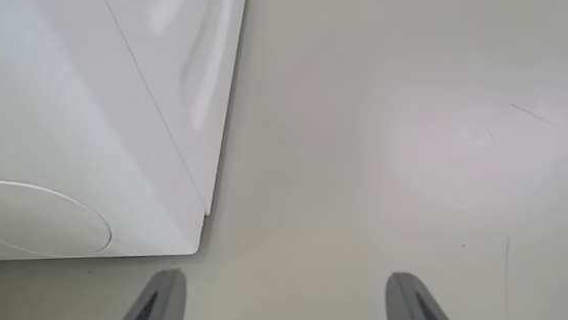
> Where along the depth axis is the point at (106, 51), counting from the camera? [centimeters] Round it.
25 centimeters
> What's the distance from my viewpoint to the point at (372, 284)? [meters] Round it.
0.35 meters
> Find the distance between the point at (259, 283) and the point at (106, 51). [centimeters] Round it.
20 centimeters
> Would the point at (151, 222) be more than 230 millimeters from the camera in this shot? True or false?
true
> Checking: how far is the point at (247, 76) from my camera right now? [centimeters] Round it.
51 centimeters
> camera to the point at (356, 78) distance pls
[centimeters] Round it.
48 centimeters
